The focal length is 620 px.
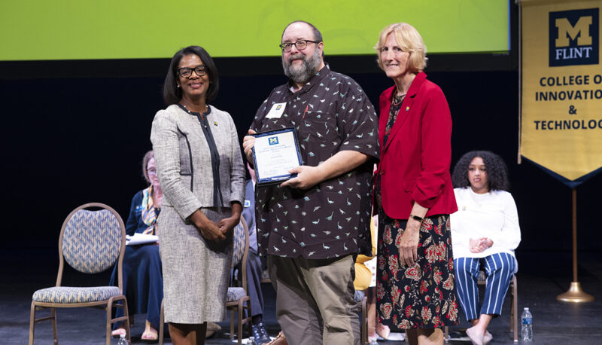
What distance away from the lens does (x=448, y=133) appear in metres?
2.43

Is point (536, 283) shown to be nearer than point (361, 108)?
No

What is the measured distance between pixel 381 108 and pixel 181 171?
89cm

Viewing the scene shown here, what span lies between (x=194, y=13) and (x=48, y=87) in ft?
17.6

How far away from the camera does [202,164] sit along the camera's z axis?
2.69 metres

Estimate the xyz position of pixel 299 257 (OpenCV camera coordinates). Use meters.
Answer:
(-0.01, 0.33, 2.38)

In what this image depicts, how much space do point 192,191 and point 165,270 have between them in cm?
36

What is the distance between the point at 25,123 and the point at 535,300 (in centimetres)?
780

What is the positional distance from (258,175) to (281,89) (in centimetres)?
42

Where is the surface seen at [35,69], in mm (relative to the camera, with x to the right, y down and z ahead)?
(-2287, -886, 5383)

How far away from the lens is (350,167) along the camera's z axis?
2.32m

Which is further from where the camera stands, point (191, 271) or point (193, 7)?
point (193, 7)

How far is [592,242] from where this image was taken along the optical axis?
9.24 metres

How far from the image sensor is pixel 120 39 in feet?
17.3

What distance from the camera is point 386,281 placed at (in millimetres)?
2449

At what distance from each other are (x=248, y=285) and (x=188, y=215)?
1868mm

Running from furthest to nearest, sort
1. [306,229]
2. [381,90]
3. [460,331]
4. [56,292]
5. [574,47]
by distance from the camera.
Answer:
[381,90]
[574,47]
[460,331]
[56,292]
[306,229]

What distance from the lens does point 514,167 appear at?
9266 mm

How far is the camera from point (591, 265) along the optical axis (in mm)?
7984

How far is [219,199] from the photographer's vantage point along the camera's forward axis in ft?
8.95

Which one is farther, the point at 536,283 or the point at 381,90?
the point at 381,90

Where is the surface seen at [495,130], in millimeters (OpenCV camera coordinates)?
(2848, -612, 9141)

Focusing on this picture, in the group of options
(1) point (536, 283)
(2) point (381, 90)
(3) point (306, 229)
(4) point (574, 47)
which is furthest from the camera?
(2) point (381, 90)
